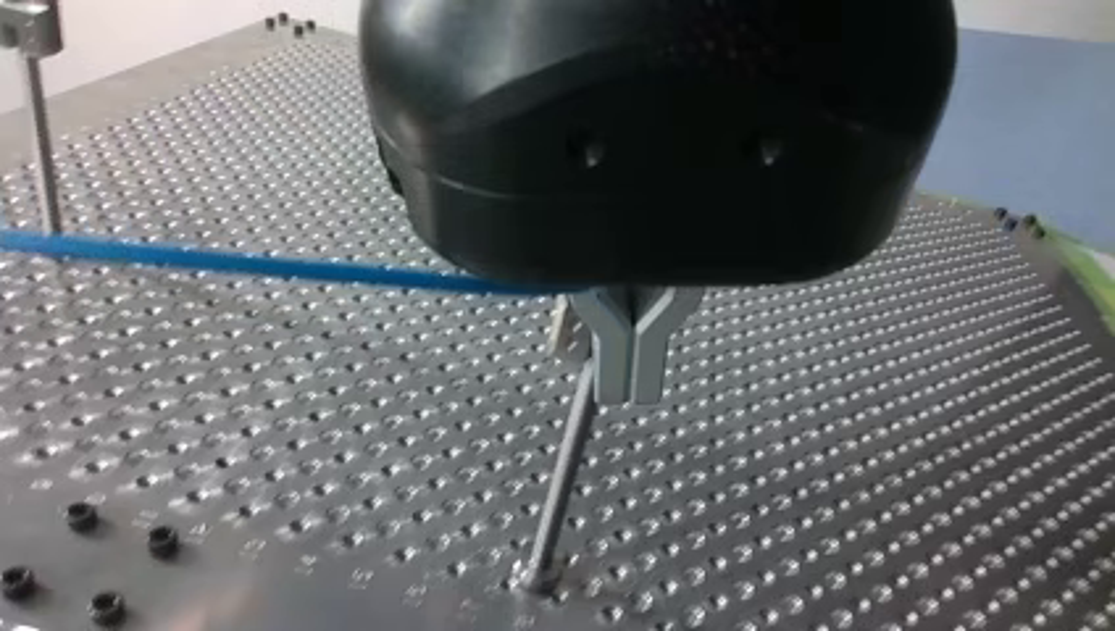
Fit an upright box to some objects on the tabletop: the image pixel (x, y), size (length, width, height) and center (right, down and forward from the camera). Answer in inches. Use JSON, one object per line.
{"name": "metal post", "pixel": [540, 571], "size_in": [0.6, 0.4, 3.6], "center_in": [0.0, 2.4, 10.9]}

